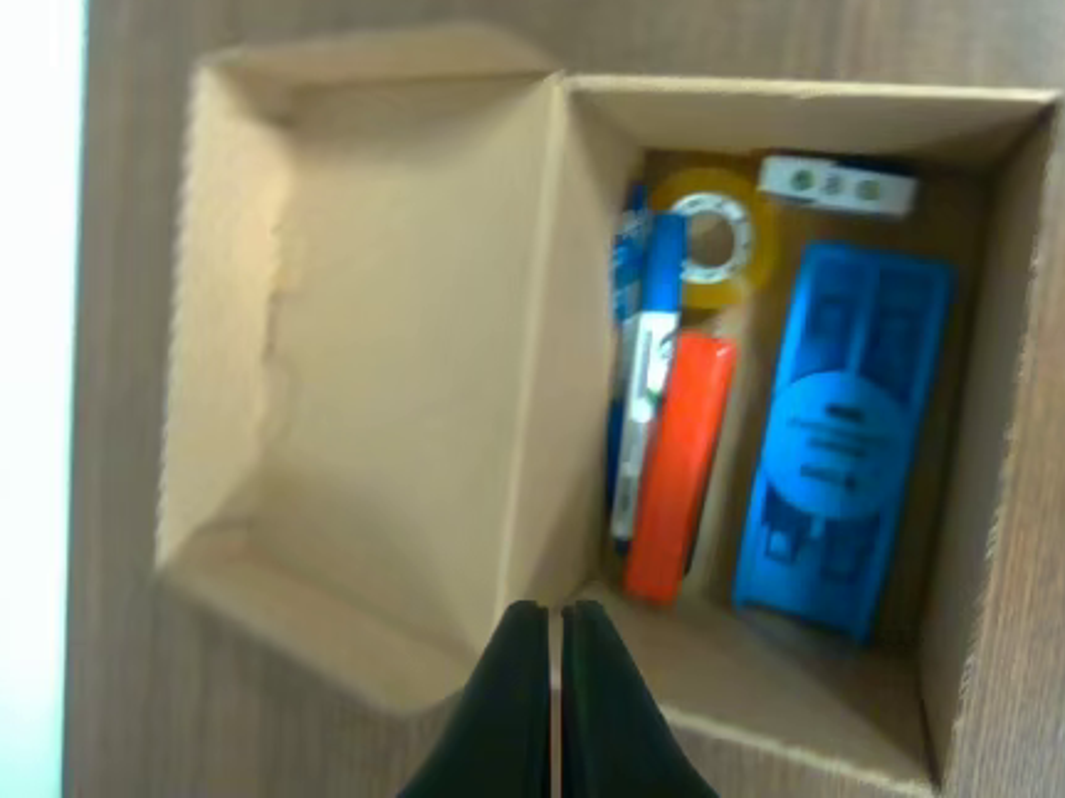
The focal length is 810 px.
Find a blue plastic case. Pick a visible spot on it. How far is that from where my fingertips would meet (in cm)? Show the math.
Where the fingertips would meet: at (556, 639), depth ≈ 9.5 cm
Blue plastic case: at (863, 337), depth ≈ 29.0 cm
Ahead = object depth - fingertip depth = 29.0 - 9.5 = 19.5 cm
Right of the fingertips ≈ 10.9 cm
Down from the fingertips ≈ -4.0 cm
Straight-line distance = √(ahead² + right² + down²) = √(19.5² + 10.9² + (-4.0)²) = 22.7 cm
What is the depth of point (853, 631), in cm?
30.6
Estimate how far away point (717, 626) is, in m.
0.310
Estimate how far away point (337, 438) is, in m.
0.304
